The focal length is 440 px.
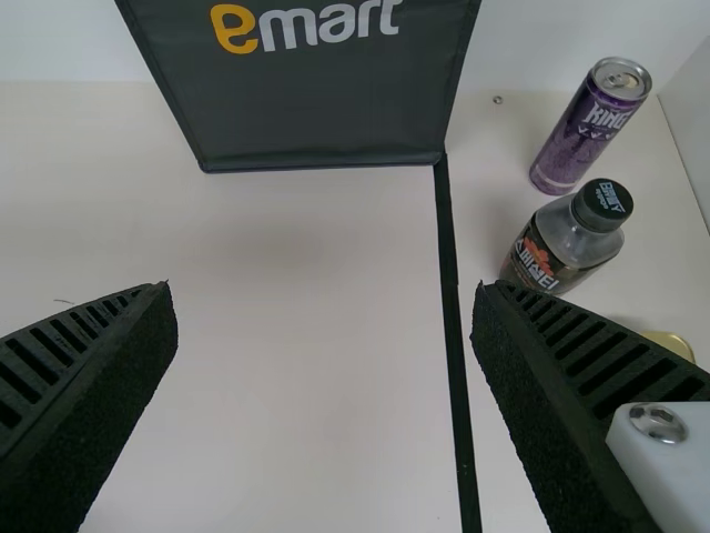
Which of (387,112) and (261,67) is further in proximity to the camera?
(387,112)

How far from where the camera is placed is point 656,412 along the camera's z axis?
6.0 cm

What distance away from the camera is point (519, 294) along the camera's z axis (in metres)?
0.104

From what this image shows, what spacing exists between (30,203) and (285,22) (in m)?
0.383

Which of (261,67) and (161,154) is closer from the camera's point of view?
(261,67)

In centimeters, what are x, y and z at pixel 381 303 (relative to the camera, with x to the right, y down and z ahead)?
(2.7, 4.0, 45.9)

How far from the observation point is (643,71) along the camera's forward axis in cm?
40.3

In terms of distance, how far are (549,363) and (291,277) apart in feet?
1.326

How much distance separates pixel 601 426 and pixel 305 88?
0.405 meters

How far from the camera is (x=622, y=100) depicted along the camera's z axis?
389 millimetres

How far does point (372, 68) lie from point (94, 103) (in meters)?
0.402

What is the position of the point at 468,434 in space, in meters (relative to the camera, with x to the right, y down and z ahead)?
(0.106, 0.158, 0.406)

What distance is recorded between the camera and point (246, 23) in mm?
340

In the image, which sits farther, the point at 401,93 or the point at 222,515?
the point at 401,93

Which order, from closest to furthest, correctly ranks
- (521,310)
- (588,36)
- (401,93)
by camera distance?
1. (521,310)
2. (401,93)
3. (588,36)

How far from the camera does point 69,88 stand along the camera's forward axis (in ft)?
1.913

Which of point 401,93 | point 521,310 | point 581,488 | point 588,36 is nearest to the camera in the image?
point 581,488

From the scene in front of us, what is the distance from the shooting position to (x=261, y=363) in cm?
43.0

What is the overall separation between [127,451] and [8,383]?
382mm

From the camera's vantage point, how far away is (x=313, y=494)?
38.2 cm

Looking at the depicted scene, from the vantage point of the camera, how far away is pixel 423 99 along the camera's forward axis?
447mm

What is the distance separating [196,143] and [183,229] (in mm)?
96

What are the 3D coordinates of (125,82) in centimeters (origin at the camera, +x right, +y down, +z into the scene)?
(-31.3, -24.9, 58.8)
